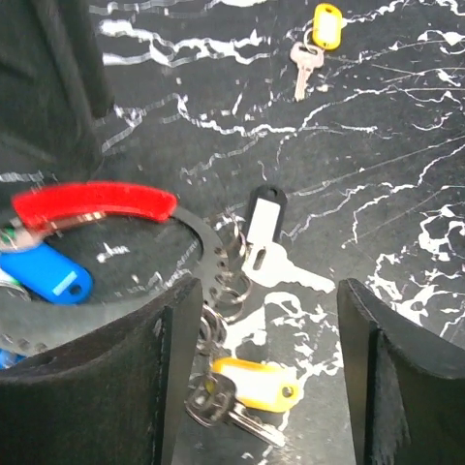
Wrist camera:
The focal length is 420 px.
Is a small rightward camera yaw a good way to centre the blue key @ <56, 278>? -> no
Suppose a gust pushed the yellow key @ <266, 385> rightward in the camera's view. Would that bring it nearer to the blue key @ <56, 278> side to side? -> no
